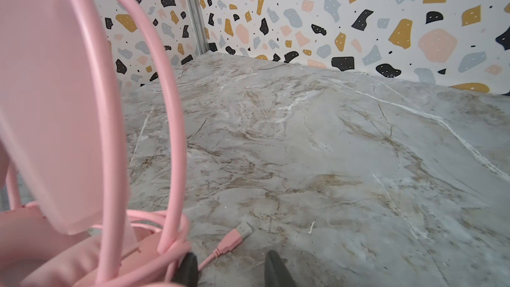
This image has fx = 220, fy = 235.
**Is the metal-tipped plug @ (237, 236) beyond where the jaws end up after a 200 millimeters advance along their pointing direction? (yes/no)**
No

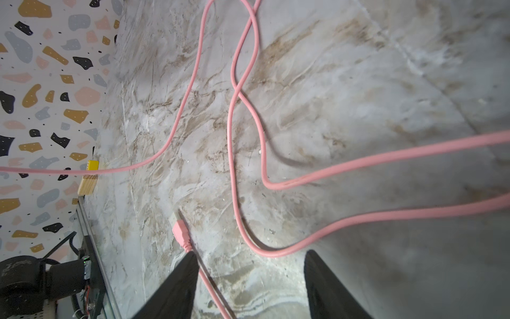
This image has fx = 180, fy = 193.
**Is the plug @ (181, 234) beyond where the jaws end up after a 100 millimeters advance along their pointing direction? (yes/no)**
No

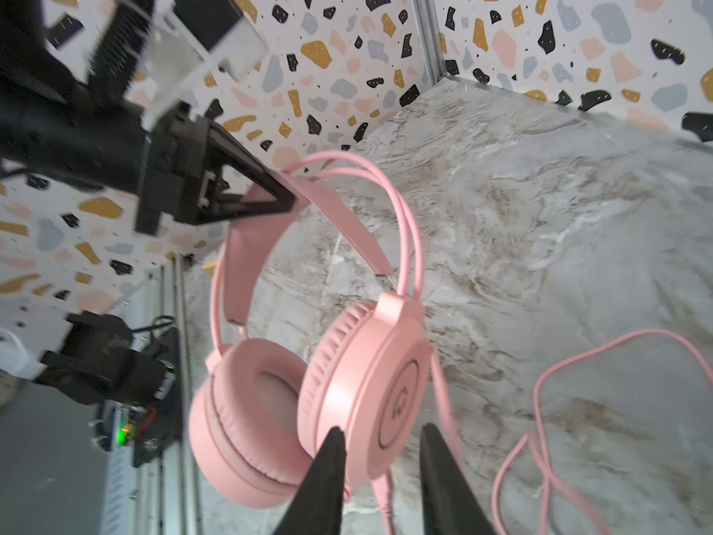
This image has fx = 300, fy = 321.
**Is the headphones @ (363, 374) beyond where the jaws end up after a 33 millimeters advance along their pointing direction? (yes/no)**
Yes

